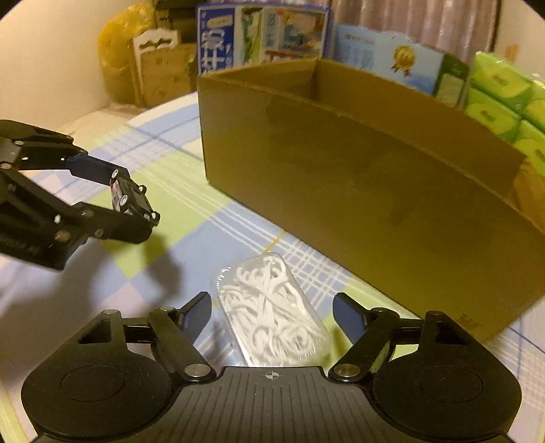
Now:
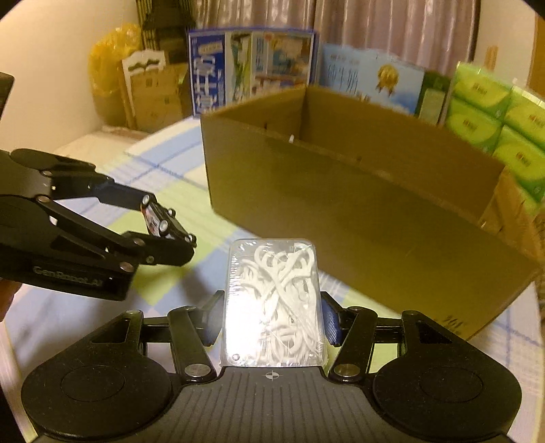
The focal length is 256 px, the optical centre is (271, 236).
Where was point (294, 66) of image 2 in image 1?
[306, 43]
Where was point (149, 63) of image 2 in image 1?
[160, 41]
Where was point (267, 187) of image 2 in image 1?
[266, 152]
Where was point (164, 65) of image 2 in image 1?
[176, 45]
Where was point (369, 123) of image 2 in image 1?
[383, 100]
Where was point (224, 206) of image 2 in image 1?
[219, 178]
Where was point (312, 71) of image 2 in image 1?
[325, 49]
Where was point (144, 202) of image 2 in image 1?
moved
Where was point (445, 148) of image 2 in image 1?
[464, 132]
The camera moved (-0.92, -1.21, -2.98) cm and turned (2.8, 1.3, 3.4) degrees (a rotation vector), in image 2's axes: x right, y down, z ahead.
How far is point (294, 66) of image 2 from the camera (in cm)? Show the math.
Match in image 1: (306, 43)
Lens distortion: too large to triangulate
Depth ≈ 42.2 cm
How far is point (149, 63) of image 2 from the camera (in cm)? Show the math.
Match in image 1: (160, 41)
Lens distortion: too large to triangulate
Depth ≈ 112.6 cm
